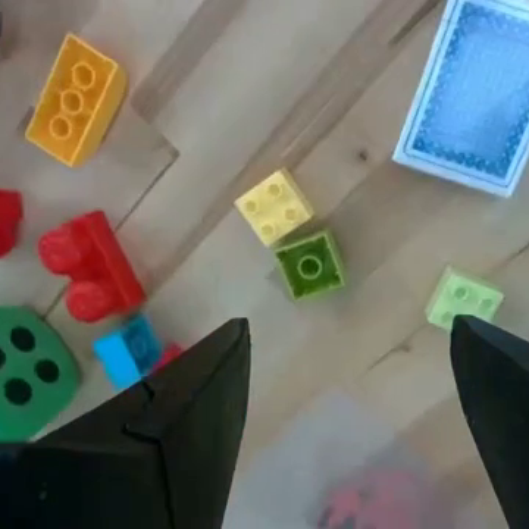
Q: Which side of centre would the blue block at (130, 347) appear on in a copy of this photo wrongly mirrored left-to-right twice, right or left? Answer in JSON.
A: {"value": "left"}
Q: Which way, left or right, would I slide the gripper in a photo edit to move it toward the blue block at (130, 347)? Answer in JSON.
A: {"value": "left"}
